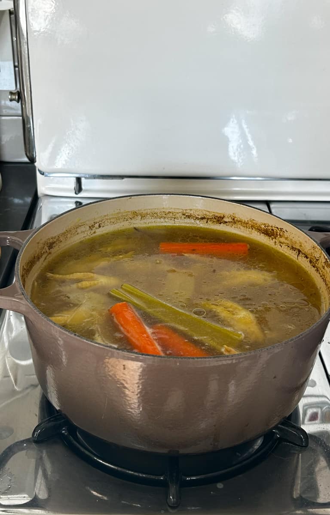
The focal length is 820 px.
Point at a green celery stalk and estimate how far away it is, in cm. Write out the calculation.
Pixel: (178, 318)
Edges: (113, 289), (235, 344)
Apparent size = sqrt((235 - 113)^2 + (344 - 289)^2) = 134 px
True size: about 11.9 cm
Depth = focal length * true size / apparent size = 820 * 11.9 / 134 = 72.8 cm
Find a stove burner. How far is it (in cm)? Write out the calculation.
Pixel: (170, 462)
Edges: (34, 440), (306, 446)
Apparent size = sqrt((306 - 34)^2 + (446 - 440)^2) = 272 px
True size: about 23.2 cm
Depth = focal length * true size / apparent size = 820 * 23.2 / 272 = 69.9 cm
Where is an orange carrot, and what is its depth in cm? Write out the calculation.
Pixel: (204, 249)
Edges: (159, 247), (248, 249)
Apparent size = sqrt((248 - 159)^2 + (249 - 247)^2) = 89 px
True size: about 9.3 cm
Depth = focal length * true size / apparent size = 820 * 9.3 / 89 = 85.7 cm
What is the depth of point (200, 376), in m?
0.604
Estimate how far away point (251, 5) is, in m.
0.912
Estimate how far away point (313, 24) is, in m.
0.922
